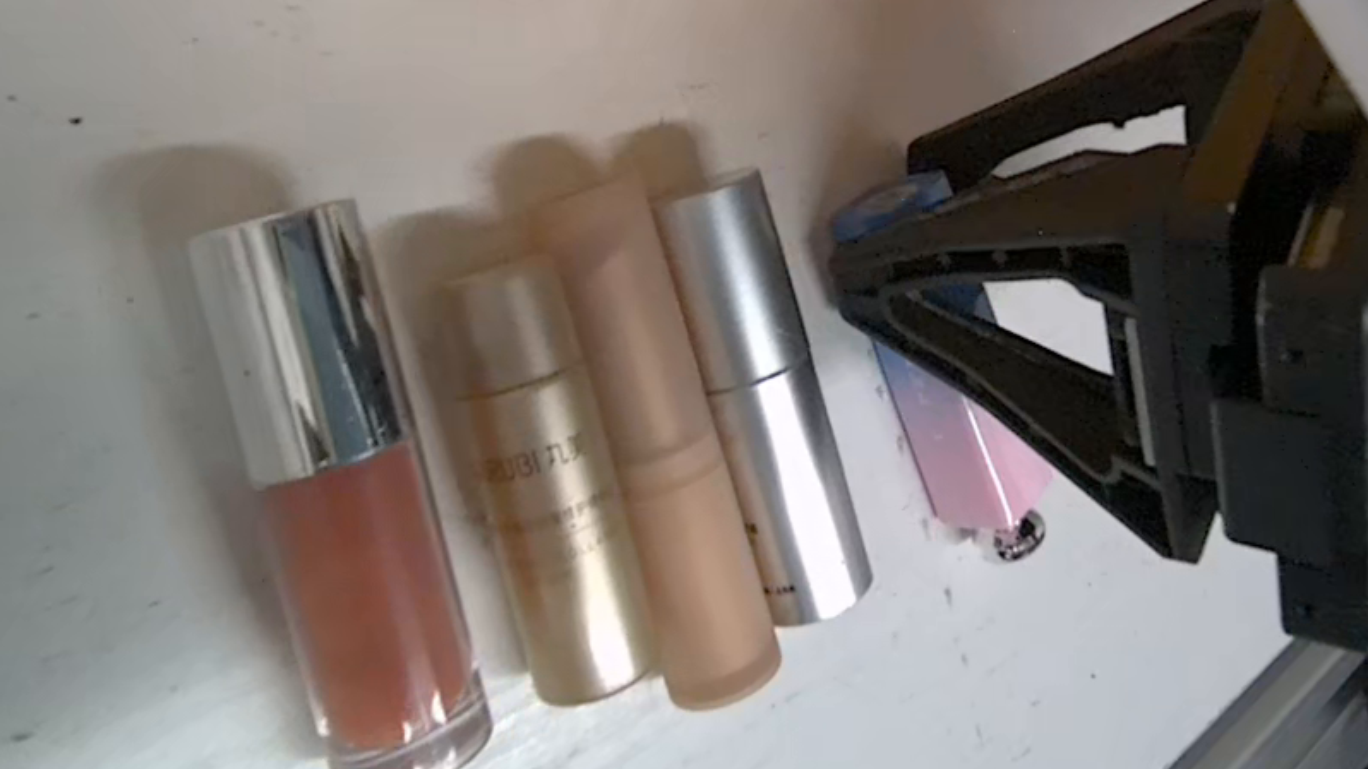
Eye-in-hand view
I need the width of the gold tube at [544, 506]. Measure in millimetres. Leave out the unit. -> 20
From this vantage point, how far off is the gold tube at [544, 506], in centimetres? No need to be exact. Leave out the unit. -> 18
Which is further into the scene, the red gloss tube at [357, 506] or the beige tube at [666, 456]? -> beige tube
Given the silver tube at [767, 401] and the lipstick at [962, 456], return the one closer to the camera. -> silver tube
